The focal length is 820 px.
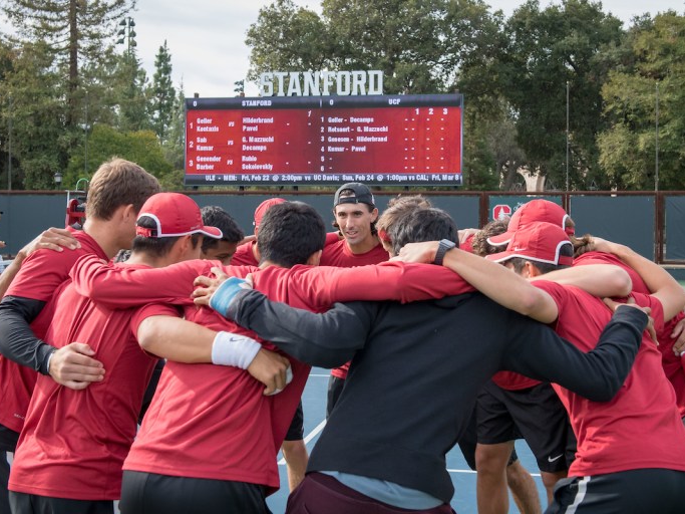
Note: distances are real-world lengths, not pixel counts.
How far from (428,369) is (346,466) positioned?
428 millimetres

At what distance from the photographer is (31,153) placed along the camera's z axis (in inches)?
2063

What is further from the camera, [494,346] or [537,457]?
[537,457]

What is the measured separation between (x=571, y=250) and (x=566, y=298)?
49 cm

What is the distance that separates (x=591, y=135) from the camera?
2036 inches

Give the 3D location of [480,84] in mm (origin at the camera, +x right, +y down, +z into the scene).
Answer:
(8943, -11112, 52629)

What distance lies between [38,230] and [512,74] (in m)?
36.0

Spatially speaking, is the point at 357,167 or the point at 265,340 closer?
the point at 265,340

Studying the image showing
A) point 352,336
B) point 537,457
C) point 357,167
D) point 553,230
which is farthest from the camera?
point 357,167

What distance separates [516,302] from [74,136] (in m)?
51.8

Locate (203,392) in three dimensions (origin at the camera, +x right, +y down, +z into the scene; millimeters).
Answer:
(-496, 480, 2914)

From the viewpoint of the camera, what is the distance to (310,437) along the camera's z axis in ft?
25.0

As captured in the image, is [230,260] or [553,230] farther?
[230,260]

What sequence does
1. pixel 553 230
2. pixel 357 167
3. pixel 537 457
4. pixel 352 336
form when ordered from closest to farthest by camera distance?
pixel 352 336 → pixel 553 230 → pixel 537 457 → pixel 357 167

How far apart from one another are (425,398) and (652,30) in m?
48.5

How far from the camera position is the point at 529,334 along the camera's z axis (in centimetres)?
299

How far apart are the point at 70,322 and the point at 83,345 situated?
24 centimetres

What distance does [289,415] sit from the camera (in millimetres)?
3118

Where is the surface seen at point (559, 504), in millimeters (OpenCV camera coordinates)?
(881, 1005, 3308)

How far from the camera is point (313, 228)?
3.27 metres

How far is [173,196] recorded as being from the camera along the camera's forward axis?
11.3ft

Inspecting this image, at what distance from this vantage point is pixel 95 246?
3.86 metres

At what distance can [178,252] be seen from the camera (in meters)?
3.45
